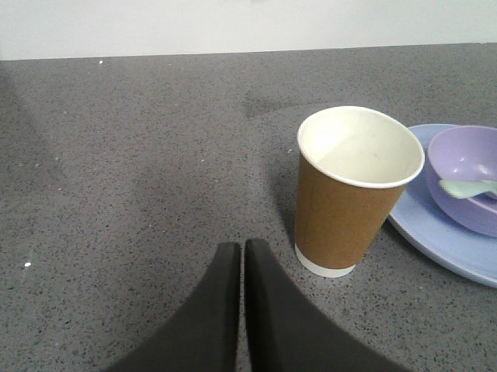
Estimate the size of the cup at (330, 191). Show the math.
True size ≈ 13.0 cm
Edge pixels: (295, 244), (383, 114)
Apparent size = √((383 − 295)² + (244 − 114)²) = 157 px
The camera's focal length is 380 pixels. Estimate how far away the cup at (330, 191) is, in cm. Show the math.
Depth = focal length × true size / apparent size = 380 × 13.0 / 157 = 31.5 cm
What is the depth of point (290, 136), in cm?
48.8
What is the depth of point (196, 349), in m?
0.065
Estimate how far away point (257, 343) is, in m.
0.085
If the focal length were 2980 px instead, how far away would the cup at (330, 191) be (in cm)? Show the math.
Depth = focal length × true size / apparent size = 2980 × 13.0 / 157 = 246.8 cm
